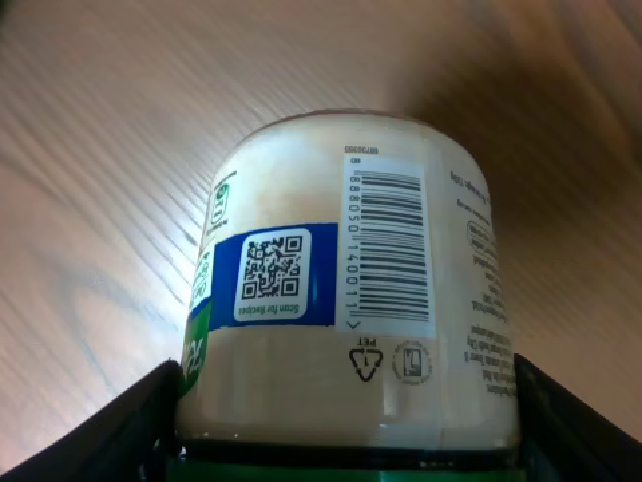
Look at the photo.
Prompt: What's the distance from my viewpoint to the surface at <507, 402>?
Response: Looks like 7.0 cm.

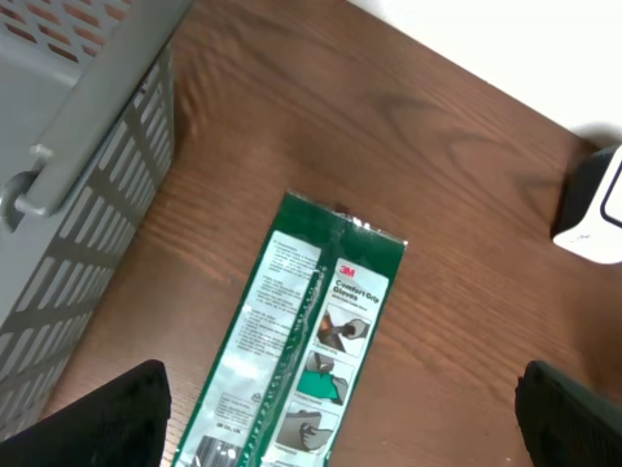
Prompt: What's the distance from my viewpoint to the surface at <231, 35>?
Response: Looks like 46.3 cm.

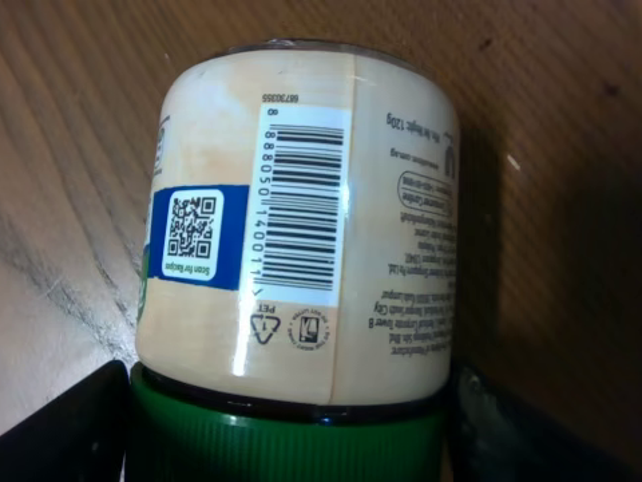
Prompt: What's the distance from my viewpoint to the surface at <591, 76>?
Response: Looks like 13.7 cm.

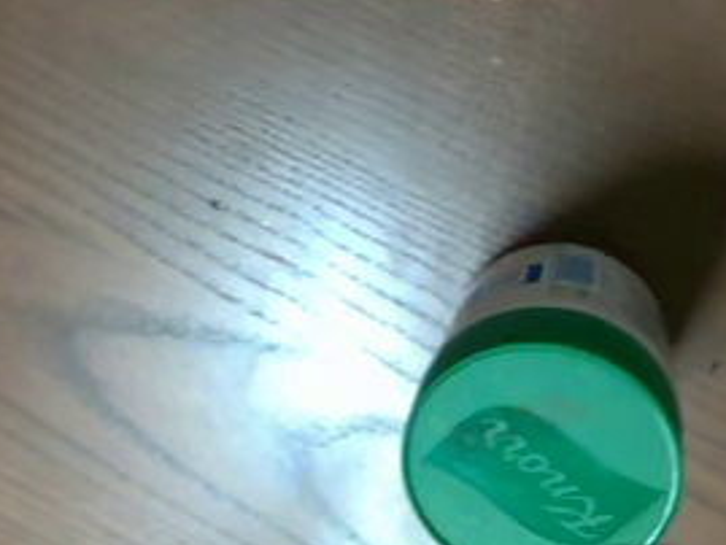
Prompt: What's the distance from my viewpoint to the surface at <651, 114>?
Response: Looks like 24.8 cm.

